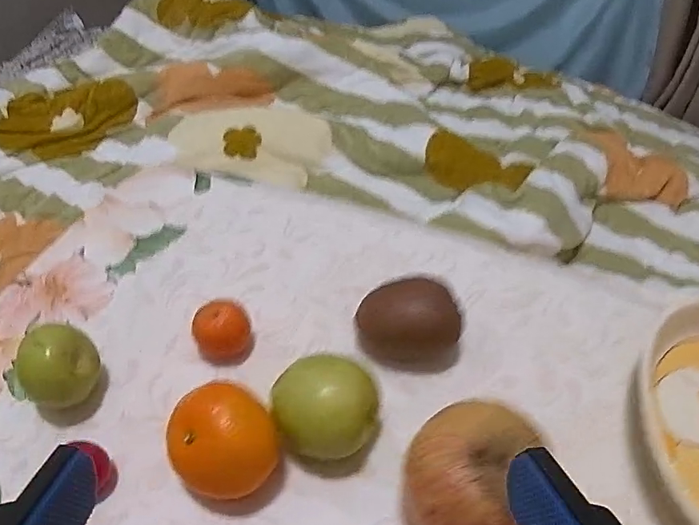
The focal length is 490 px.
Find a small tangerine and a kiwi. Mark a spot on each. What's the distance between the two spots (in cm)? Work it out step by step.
Small tangerine: pixel (222, 333), depth: about 28.3 cm
Kiwi: pixel (407, 319), depth: about 27.0 cm
Difference across the image: about 10.5 cm
Depth difference = 28.3 - 27.0 = 1.3 cm
Total distance = sqrt(difference across the image^2 + depth difference^2) = sqrt(10.5^2 + 1.3^2) = 10.6 cm
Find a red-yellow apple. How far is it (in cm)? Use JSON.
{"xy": [465, 475], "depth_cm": 18.1}
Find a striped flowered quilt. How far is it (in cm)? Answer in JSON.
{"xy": [297, 127], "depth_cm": 76.5}
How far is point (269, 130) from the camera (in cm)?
76.9
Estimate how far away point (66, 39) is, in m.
1.141
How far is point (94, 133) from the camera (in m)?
0.901
